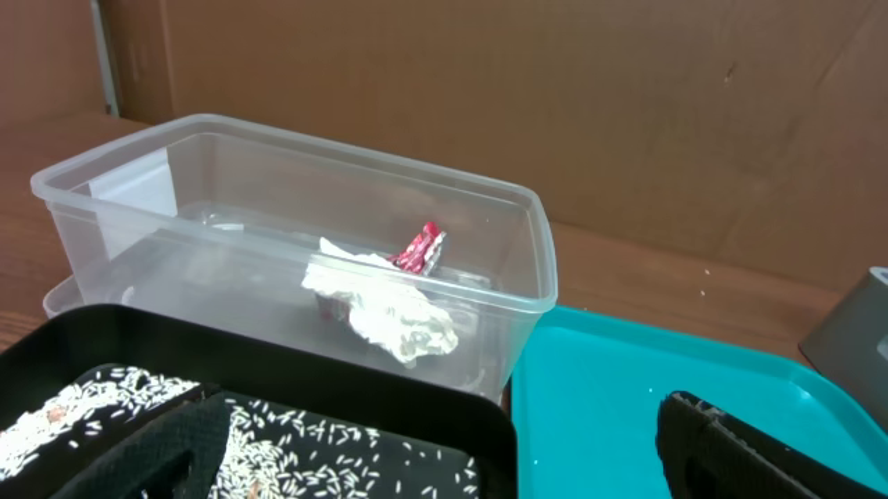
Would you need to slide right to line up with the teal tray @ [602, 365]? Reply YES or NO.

YES

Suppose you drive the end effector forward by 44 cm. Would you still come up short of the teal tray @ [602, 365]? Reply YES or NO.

NO

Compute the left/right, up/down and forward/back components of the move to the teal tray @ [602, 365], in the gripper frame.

13.3 cm to the right, 18.1 cm down, 22.7 cm forward

